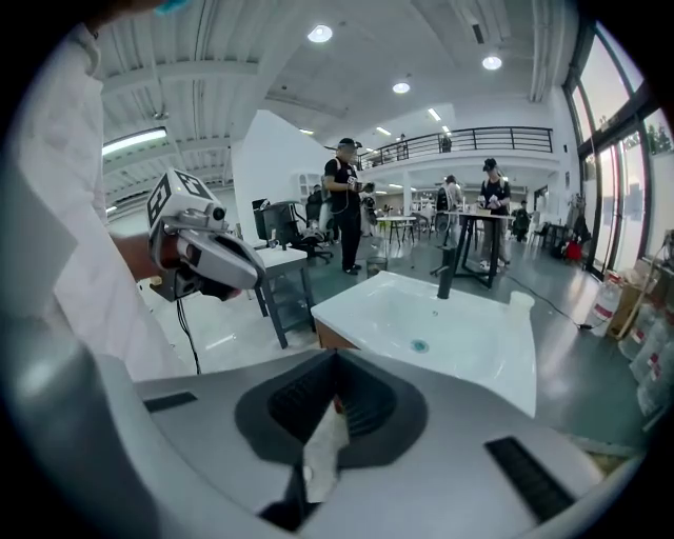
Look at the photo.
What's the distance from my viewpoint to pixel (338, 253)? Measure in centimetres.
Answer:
Somewhere near 307.6 centimetres.
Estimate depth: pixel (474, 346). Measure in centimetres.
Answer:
Looks like 29.8 centimetres.
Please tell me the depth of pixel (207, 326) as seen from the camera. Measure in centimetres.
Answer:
158.5 centimetres or so.
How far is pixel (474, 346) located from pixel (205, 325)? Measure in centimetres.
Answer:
Best guess: 246.2 centimetres.
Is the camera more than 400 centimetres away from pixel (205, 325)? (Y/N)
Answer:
N.
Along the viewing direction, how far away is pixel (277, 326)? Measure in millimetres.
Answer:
1198 millimetres, roughly.
